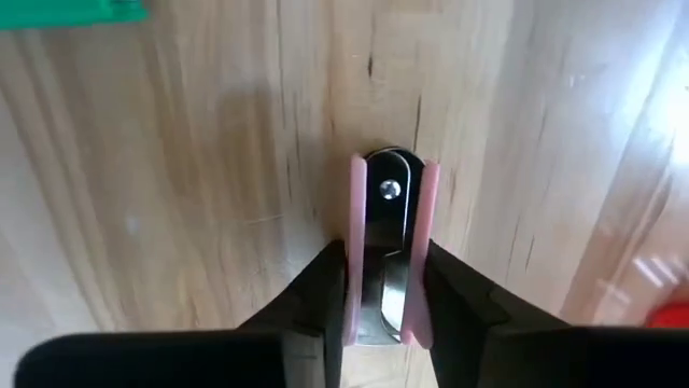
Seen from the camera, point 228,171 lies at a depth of 9.0 centimeters.
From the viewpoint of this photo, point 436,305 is 8.2 centimeters away.
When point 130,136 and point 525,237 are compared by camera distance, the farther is point 525,237.
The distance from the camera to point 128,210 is 9.2 centimeters.
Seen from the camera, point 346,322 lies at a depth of 9.2 centimeters.
